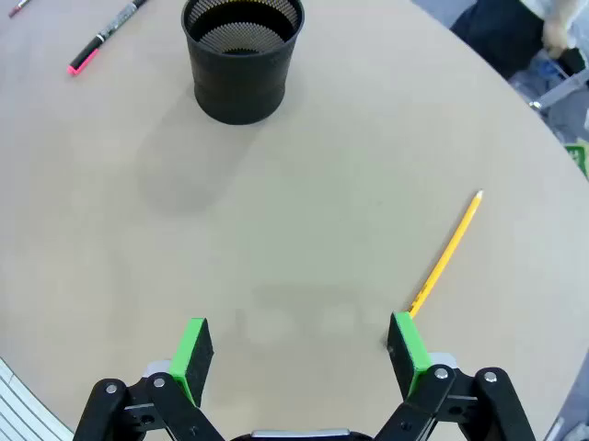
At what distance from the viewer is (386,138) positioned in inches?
11.59

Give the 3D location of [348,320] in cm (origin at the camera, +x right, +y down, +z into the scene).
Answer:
(4.5, 7.4, 26.5)

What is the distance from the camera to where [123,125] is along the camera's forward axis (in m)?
0.260

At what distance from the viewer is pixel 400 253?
0.919ft

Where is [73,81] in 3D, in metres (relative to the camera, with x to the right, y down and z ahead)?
(-0.220, -0.148, 0.257)

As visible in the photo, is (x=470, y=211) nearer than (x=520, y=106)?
Yes

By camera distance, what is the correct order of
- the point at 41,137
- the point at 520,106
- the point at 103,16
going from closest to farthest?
the point at 41,137 → the point at 103,16 → the point at 520,106

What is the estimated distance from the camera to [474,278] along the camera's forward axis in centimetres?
28.9

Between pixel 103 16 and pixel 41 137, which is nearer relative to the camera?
pixel 41 137

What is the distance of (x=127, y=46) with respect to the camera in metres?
0.270

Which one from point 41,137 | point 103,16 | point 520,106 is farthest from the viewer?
point 520,106

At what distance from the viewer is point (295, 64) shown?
0.959 ft

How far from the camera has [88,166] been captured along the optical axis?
0.250 metres

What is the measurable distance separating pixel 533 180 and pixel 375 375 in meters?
0.286

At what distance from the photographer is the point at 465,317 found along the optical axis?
28.2 centimetres

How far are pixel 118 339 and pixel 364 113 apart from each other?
29.4 cm

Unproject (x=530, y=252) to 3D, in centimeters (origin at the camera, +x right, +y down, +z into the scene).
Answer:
(26.3, 2.5, 30.5)

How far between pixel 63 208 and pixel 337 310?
25.2 cm

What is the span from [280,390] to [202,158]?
0.202 meters

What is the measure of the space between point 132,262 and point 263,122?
16.1 centimetres

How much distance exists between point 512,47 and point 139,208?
95.4cm

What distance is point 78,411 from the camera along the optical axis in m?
0.218

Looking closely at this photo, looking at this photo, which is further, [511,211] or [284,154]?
[511,211]
